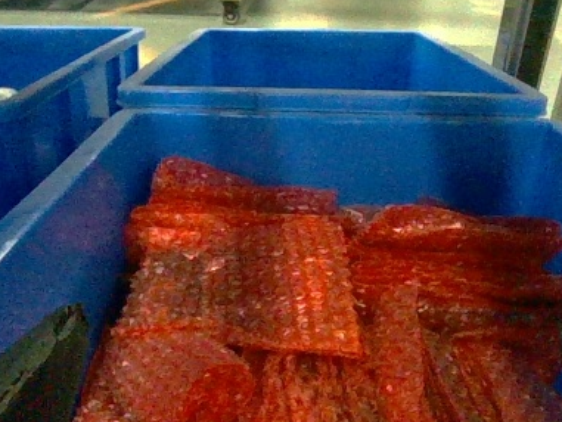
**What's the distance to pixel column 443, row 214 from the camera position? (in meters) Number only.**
0.409

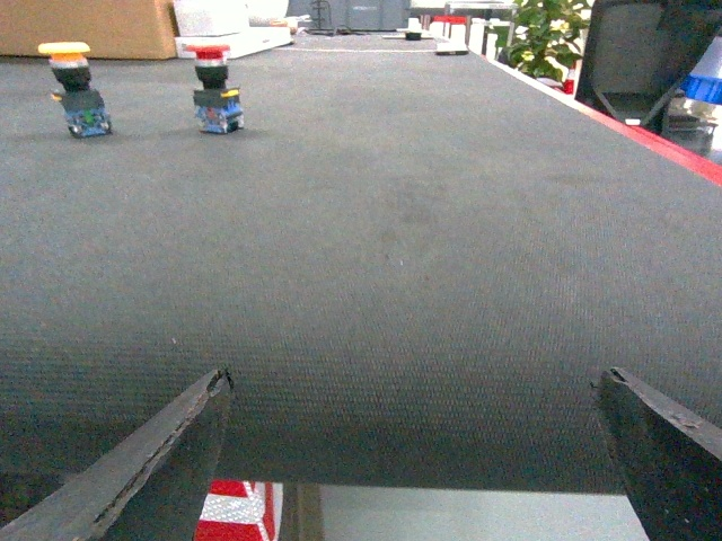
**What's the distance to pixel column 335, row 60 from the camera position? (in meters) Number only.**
1.083

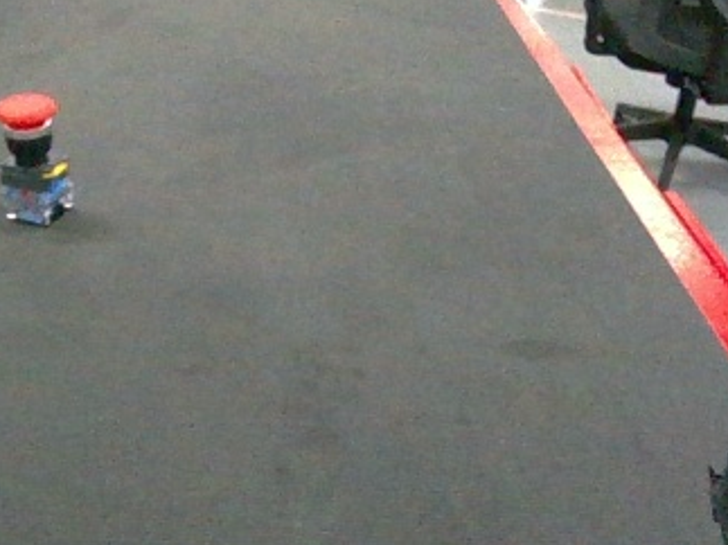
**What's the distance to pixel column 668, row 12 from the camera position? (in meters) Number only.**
2.184

